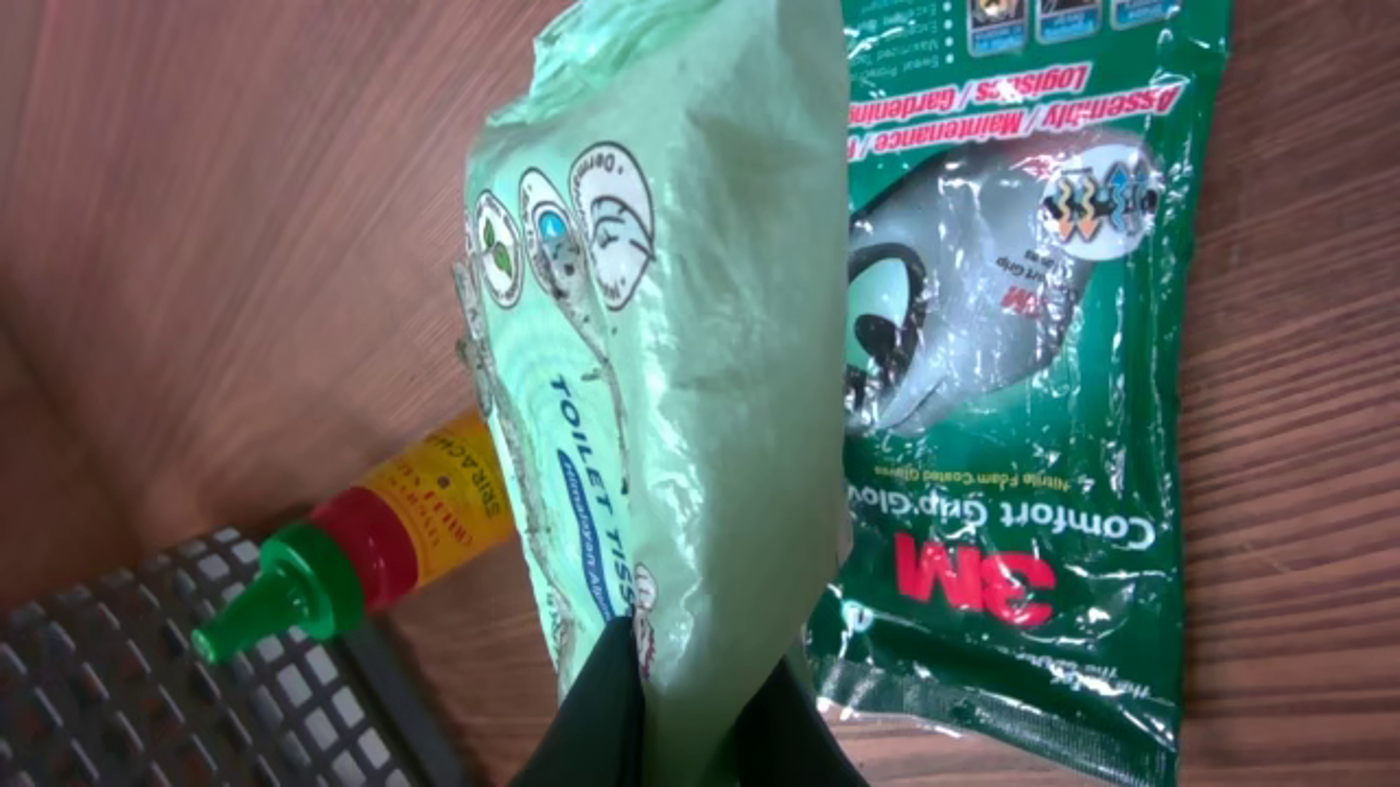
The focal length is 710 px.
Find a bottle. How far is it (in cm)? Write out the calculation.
Position in the image: (421, 517)
Endpoints: (322, 505), (382, 607)
Size in the image = sqrt((382 - 322)^2 + (607 - 505)^2) = 118 px
Physical size ≈ 4.1 cm
Depth = focal length * physical size / size in the image = 710 * 4.1 / 118 = 24.7 cm
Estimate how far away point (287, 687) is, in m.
0.48
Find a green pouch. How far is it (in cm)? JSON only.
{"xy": [994, 626], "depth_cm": 26.6}
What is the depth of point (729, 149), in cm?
6.9
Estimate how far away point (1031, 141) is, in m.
0.21
